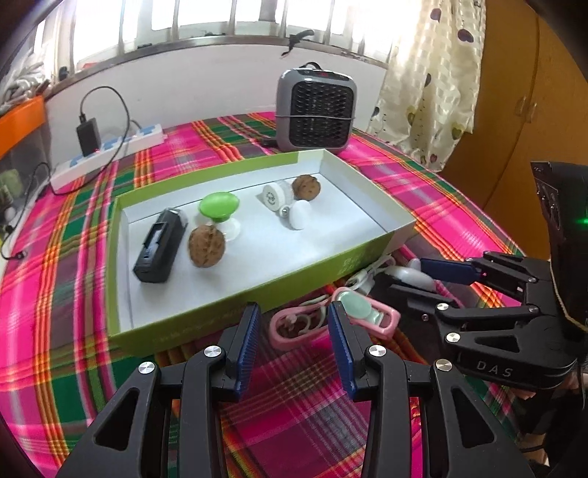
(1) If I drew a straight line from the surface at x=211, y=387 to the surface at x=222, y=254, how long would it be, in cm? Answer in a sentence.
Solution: The distance from the surface at x=211, y=387 to the surface at x=222, y=254 is 11.4 cm.
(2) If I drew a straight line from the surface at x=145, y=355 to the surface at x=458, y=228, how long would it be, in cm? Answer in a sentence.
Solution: The distance from the surface at x=145, y=355 to the surface at x=458, y=228 is 35.5 cm.
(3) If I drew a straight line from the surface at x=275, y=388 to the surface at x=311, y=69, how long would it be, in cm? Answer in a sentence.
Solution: The distance from the surface at x=275, y=388 to the surface at x=311, y=69 is 34.9 cm.
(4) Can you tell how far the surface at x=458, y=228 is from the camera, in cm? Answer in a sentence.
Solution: The distance from the camera to the surface at x=458, y=228 is 24.5 cm.
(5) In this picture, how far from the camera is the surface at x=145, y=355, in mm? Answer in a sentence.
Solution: The distance between the lens and the surface at x=145, y=355 is 107 mm.
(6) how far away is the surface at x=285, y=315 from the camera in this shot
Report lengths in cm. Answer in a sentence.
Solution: The distance from the camera to the surface at x=285, y=315 is 13.0 cm.
